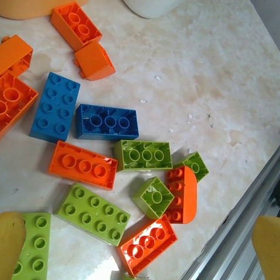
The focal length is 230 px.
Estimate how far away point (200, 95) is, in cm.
36.3
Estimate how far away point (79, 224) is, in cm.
19.7
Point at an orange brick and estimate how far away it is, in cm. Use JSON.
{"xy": [148, 245], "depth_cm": 23.7}
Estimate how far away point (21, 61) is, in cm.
21.1
